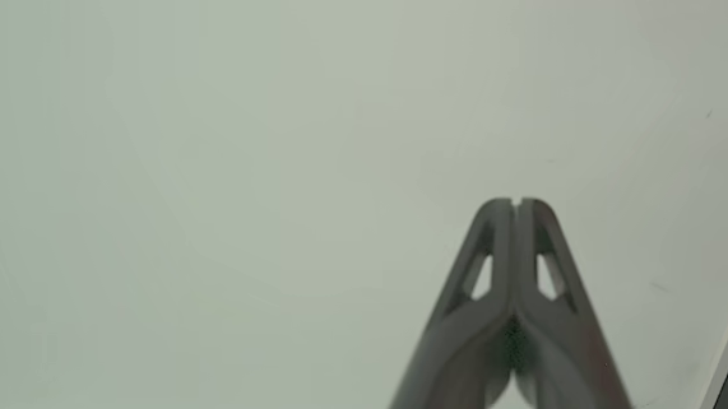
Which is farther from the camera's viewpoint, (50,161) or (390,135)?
(50,161)

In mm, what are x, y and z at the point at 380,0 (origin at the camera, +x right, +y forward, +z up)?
(16, 667, 215)

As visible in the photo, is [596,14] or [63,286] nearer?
[596,14]

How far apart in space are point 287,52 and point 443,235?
0.977 feet

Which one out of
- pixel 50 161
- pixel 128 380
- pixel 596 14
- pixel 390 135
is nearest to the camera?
pixel 596 14

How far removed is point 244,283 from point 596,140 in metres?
0.513

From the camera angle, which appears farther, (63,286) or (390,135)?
(63,286)

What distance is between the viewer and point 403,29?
680mm

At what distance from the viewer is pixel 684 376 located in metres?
0.931

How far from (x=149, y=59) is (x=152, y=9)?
58 mm

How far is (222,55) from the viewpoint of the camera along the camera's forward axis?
2.406 ft

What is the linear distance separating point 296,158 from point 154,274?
0.279 m

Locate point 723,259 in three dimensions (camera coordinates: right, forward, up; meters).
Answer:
(0.494, 0.791, -0.079)

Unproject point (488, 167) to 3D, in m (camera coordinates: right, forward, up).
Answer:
(0.151, 0.763, 0.046)

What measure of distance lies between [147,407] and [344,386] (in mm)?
312

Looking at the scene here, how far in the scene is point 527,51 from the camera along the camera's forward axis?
671mm

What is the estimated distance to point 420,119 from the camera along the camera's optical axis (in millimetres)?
740

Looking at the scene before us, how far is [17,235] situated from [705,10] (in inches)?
35.00

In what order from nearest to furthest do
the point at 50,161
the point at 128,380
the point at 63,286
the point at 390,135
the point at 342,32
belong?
the point at 342,32 < the point at 390,135 < the point at 50,161 < the point at 63,286 < the point at 128,380

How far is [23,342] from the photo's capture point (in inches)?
40.83

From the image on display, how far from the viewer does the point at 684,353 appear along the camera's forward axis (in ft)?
2.957

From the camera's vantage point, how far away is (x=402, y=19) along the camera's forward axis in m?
0.676

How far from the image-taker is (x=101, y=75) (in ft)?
2.524
